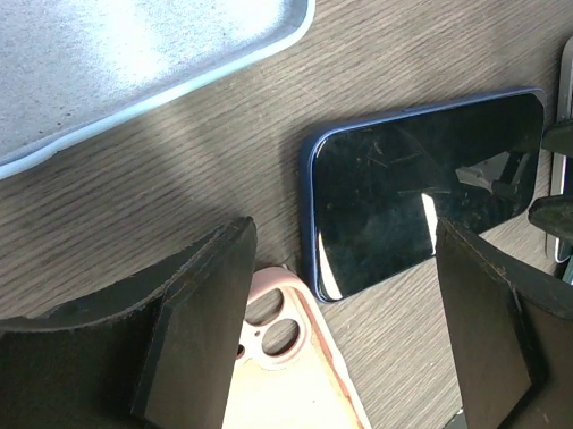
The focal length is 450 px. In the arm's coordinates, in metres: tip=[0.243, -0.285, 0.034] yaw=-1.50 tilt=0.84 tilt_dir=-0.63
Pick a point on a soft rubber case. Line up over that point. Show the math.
Soft rubber case: pixel (137, 10)
Where the gripper would land: (316, 211)
Error right in the image ≈ -0.052 m
Error up in the image ≈ 0.068 m
Image right, in the arm's axes = (cos(yaw), sin(yaw)) = (cos(-1.50), sin(-1.50)) = (0.071, -0.997)
Image up, in the arm's axes = (-sin(yaw), cos(yaw)) = (0.997, 0.071)
Move = error right · image right + error up · image up = -0.052 · (0.071, -0.997) + 0.068 · (0.997, 0.071) = (0.064, 0.057) m
New position = tip + move = (0.243, -0.285) + (0.064, 0.057) = (0.307, -0.228) m
Distance to move = √(0.064² + 0.057²) = 0.086 m
Lined up already (within 0.02 m)? 0.086 ≥ 0.02, so no
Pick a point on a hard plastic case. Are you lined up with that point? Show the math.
Hard plastic case: pixel (296, 396)
Where the gripper would land: (316, 211)
Error right in the image ≈ -0.008 m
Error up in the image ≈ -0.081 m
Image right, in the arm's axes = (cos(yaw), sin(yaw)) = (cos(-1.50), sin(-1.50)) = (0.071, -0.997)
Image up, in the arm's axes = (-sin(yaw), cos(yaw)) = (0.997, 0.071)
Move = error right · image right + error up · image up = -0.008 · (0.071, -0.997) + (-0.081) · (0.997, 0.071) = (-0.081, 0.002) m
New position = tip + move = (0.243, -0.285) + (-0.081, 0.002) = (0.162, -0.283) m
Distance to move = √((-0.081)² + 0.002²) = 0.081 m
Lined up (within 0.02 m)? 0.081 ≥ 0.02, so no
